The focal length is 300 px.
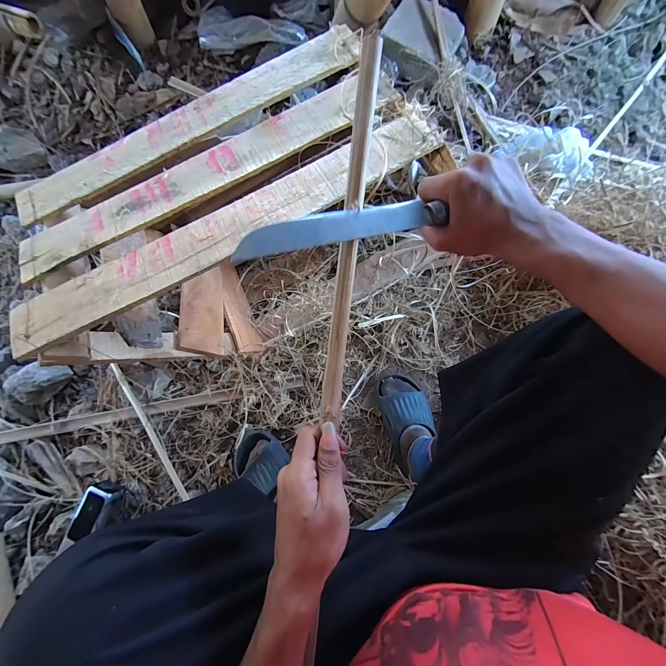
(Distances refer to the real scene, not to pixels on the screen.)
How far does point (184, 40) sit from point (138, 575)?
131.6 centimetres

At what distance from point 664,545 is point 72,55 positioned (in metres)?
1.832

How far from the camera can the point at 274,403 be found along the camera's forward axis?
644 mm

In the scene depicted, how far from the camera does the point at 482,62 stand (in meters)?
0.946

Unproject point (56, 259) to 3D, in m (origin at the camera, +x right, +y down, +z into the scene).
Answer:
(-0.385, -0.103, 0.415)

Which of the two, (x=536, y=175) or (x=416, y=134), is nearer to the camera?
(x=416, y=134)

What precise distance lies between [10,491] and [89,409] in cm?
21.0

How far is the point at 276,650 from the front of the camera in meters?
0.221

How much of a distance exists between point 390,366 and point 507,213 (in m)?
0.483

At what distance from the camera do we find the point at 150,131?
48.0cm

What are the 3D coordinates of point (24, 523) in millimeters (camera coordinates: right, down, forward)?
(-625, 385, 604)

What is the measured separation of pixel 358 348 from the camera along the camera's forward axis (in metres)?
0.711

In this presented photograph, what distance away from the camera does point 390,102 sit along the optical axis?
44.0 cm

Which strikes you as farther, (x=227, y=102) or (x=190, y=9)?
(x=190, y=9)

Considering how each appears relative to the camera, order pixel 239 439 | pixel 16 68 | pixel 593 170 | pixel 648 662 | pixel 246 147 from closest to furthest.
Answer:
1. pixel 648 662
2. pixel 246 147
3. pixel 239 439
4. pixel 593 170
5. pixel 16 68

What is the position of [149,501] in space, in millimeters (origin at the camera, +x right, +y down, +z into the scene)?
(-380, 349, 618)

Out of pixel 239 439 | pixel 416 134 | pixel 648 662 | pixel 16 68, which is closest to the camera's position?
pixel 648 662

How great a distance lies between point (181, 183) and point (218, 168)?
0.060 meters

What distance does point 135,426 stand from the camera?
65.4cm

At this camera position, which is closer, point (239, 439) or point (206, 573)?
point (206, 573)

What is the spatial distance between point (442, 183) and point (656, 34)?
1.448 metres

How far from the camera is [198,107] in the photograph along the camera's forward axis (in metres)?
0.482

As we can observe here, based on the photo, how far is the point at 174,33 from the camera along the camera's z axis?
0.912 metres
